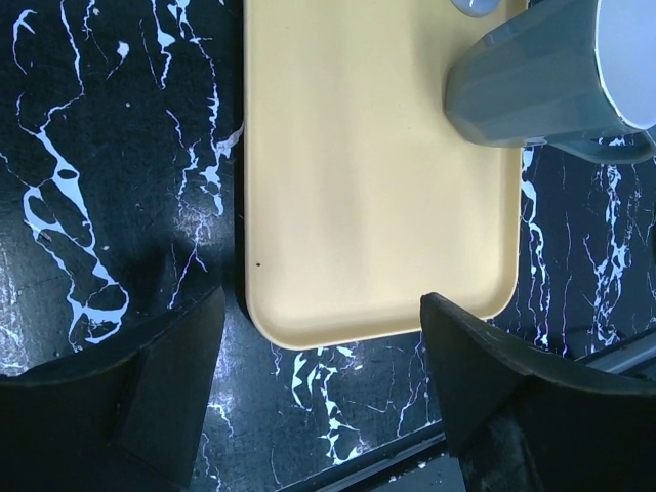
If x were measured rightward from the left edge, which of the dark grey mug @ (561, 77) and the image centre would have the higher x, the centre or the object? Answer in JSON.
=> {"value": "the object"}
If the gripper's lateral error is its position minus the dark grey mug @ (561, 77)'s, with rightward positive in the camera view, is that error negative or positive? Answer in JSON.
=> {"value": "negative"}
